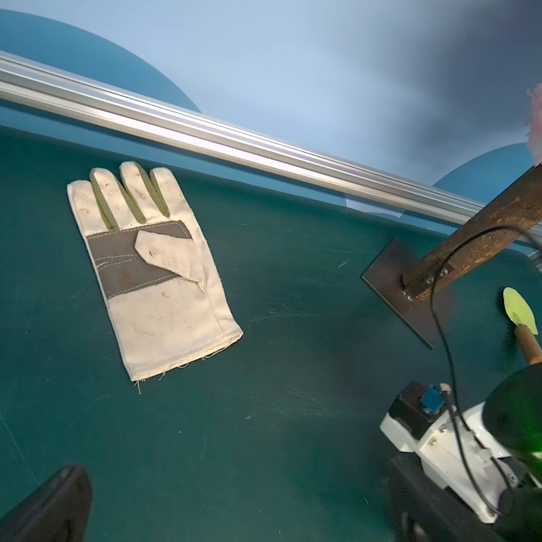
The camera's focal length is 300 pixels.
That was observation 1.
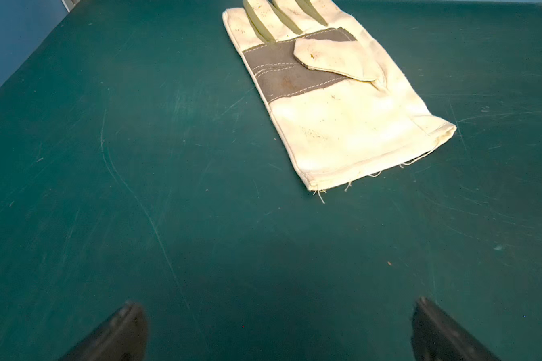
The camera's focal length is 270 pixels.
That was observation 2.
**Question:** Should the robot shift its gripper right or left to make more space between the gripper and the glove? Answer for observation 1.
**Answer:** right

